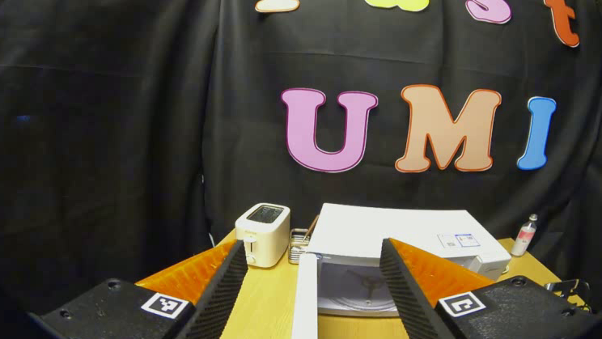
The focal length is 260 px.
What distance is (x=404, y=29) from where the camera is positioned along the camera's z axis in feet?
2.172

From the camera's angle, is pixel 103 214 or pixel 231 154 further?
pixel 231 154

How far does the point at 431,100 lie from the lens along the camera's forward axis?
692mm

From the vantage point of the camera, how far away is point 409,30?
0.657 m

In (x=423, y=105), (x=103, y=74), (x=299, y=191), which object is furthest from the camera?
(x=299, y=191)

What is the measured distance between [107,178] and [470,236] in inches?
34.15

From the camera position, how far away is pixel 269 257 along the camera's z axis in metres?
0.693

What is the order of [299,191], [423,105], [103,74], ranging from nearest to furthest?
[103,74] < [423,105] < [299,191]

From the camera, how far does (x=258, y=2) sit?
75.8 centimetres

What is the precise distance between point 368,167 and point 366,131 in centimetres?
13.1

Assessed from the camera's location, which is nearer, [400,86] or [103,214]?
[103,214]

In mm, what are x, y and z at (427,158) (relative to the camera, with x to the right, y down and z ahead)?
(392, -25, 738)

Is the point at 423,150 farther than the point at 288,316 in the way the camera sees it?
Yes

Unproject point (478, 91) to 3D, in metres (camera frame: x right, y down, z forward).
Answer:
(0.558, -0.252, 0.636)

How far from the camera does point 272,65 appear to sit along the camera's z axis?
81.0 centimetres

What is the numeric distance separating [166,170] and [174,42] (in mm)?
468

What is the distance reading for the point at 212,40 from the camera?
2.644 feet

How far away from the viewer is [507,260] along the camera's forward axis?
34.5 centimetres

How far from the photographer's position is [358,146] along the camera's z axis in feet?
2.602

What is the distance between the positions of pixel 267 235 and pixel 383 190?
39.4cm

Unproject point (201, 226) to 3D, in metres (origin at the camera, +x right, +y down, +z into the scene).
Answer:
(-0.392, 0.266, 0.955)

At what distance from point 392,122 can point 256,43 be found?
22.25 inches

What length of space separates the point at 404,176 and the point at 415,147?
0.360 feet
